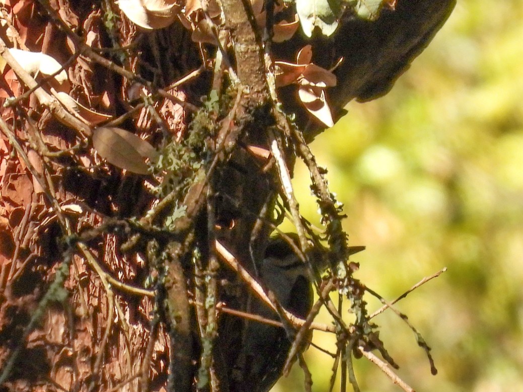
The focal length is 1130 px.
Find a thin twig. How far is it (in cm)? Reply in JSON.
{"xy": [260, 290], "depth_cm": 87.4}
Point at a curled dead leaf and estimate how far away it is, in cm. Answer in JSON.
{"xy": [308, 83], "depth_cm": 93.2}
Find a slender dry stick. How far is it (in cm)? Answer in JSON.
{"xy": [287, 189], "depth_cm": 82.3}
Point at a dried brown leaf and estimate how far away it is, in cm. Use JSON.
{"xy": [123, 149], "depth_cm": 87.3}
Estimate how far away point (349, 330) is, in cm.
80.8
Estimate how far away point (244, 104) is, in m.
0.840
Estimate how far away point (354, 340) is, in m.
0.798
